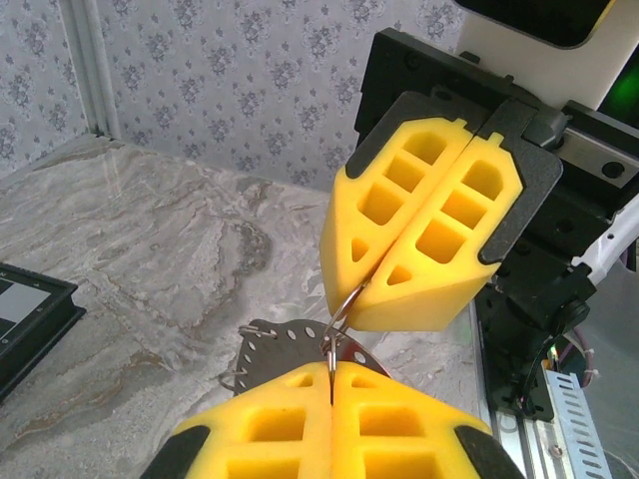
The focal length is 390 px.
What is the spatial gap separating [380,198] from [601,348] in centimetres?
55.6

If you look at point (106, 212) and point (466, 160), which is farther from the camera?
point (106, 212)

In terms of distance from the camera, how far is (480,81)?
0.411 feet

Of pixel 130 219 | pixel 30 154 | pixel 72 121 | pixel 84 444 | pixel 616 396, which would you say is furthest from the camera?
pixel 72 121

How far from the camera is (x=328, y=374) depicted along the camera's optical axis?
0.082 m

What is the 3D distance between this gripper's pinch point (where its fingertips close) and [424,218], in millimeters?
50

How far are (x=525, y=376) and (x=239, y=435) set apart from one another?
0.472 meters

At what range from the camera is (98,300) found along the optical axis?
450 mm

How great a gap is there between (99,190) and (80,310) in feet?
0.832

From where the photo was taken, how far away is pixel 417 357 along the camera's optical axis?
460mm

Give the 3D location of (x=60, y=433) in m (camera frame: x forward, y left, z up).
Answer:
(0.338, 0.230, -0.169)

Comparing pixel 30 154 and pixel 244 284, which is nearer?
pixel 244 284

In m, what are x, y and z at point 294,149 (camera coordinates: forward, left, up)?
(0.754, 0.058, 0.175)

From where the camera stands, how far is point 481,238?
102mm

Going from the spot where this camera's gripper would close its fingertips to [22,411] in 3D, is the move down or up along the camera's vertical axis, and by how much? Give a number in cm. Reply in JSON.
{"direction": "down", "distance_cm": 11.8}

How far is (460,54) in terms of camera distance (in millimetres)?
139

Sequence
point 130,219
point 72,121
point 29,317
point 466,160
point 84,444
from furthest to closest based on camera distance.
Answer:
point 72,121
point 130,219
point 29,317
point 84,444
point 466,160

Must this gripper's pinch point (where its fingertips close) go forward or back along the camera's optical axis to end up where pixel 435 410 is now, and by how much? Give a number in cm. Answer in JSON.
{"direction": "back", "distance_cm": 2.5}

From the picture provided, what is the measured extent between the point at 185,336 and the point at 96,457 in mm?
136

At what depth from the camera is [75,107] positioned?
28.87 inches

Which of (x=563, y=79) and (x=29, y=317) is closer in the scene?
(x=563, y=79)

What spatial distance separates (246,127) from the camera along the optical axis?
74.9 cm

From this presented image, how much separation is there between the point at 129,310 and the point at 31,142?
0.424 metres

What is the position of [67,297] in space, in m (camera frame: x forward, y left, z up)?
(0.400, 0.265, -0.060)

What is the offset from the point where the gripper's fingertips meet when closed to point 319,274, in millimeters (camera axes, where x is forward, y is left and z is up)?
(449, 7, -13)

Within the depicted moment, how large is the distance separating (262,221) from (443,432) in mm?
567

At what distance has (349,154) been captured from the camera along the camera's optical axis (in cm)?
73.8
